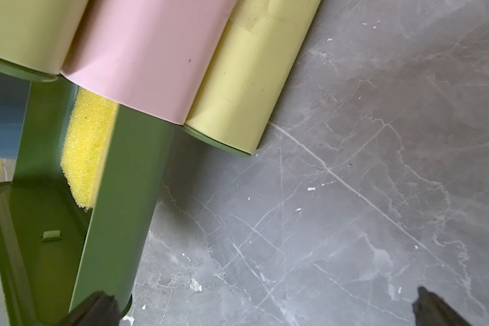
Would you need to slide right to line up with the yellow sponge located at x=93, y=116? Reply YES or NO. NO.
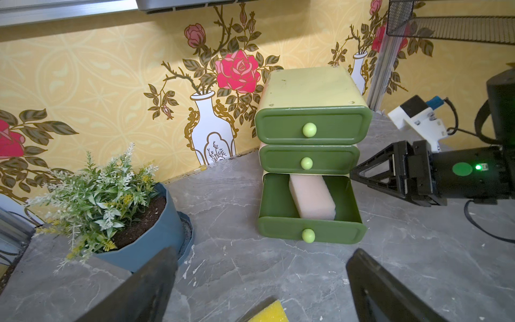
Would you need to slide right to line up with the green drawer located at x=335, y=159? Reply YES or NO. YES.
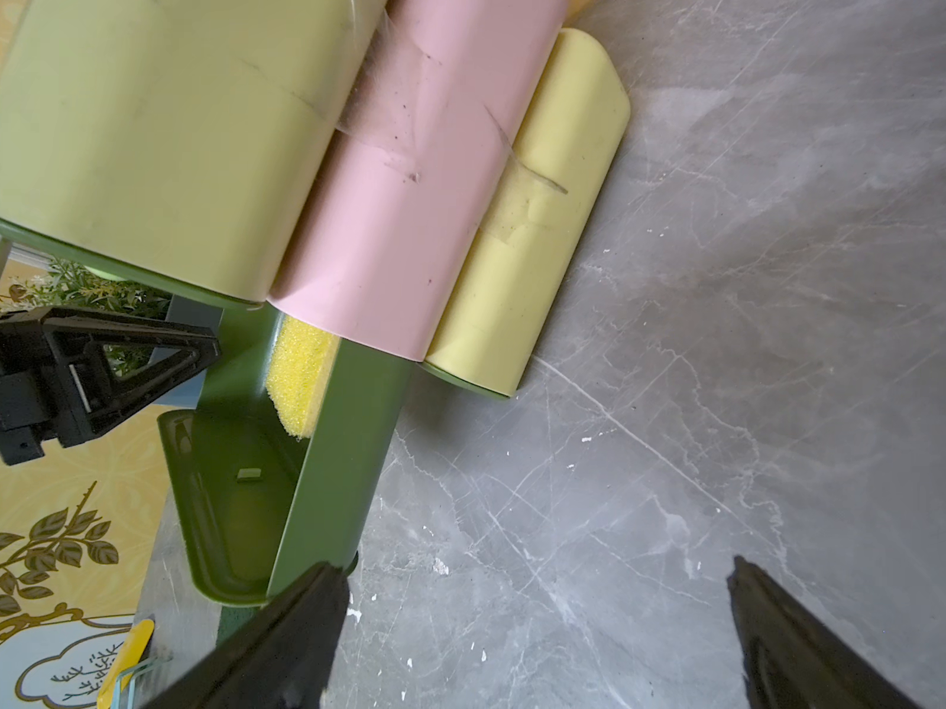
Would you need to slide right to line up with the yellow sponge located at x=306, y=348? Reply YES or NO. NO.
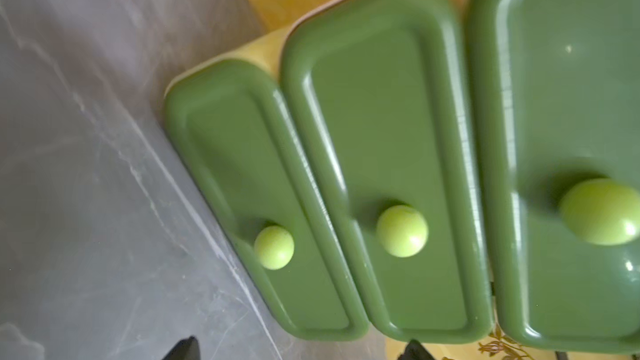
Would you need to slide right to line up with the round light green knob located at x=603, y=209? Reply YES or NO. YES.
